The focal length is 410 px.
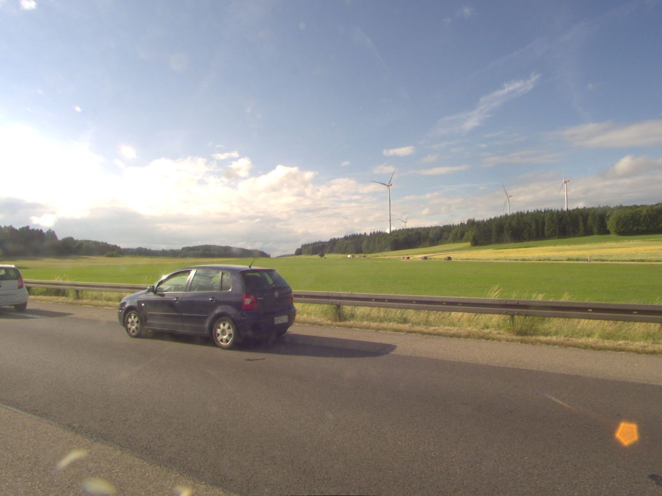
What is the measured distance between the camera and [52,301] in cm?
1565

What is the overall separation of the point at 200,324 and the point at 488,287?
37042 mm

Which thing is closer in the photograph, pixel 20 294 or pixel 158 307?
pixel 158 307

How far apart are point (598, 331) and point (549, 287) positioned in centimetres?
3232

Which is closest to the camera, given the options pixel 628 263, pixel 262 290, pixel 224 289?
pixel 262 290

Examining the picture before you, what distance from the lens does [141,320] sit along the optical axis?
26.5 feet

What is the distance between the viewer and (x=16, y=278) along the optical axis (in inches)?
503

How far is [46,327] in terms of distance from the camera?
31.2 ft

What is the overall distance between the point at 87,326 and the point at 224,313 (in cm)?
475

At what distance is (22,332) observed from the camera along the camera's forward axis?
8.61 meters

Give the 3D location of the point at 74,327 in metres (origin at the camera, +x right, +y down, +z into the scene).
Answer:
(-5.99, 1.79, 9.44)

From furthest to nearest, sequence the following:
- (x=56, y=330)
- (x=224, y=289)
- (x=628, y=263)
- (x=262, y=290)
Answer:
(x=628, y=263), (x=56, y=330), (x=224, y=289), (x=262, y=290)

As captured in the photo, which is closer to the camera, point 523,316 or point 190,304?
point 190,304

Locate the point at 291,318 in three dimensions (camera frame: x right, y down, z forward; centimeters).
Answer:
(-74, 128, 764)

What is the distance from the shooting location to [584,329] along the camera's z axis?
1093cm

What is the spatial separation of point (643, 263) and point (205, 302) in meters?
82.8

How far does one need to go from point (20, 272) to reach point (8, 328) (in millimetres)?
4512

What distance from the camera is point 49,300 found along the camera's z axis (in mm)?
15968

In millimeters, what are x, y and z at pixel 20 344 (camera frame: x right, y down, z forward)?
(-5683, 1710, 7400)

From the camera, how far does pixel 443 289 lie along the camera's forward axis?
129ft

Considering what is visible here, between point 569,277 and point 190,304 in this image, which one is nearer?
point 190,304

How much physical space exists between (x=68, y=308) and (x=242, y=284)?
956 cm

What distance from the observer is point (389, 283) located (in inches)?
1903
